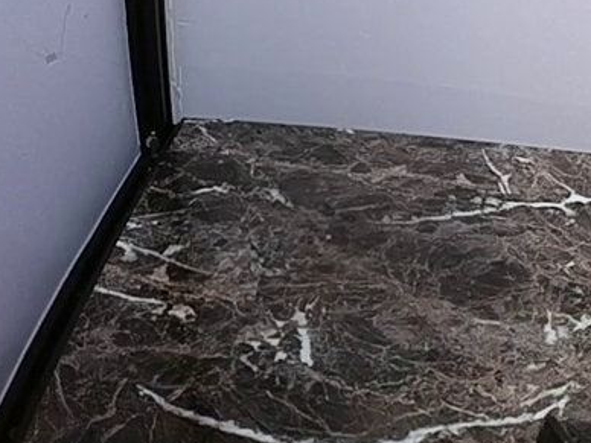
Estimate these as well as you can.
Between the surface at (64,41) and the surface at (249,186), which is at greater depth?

the surface at (249,186)

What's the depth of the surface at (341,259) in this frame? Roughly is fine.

34 cm

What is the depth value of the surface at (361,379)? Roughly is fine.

26 cm

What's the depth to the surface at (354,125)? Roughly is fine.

51 cm

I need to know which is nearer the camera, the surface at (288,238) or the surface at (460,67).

the surface at (288,238)

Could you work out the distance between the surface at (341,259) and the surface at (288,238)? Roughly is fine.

4 cm

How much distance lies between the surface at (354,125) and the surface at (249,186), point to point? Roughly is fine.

16 cm

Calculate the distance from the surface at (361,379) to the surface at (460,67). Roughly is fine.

33 cm

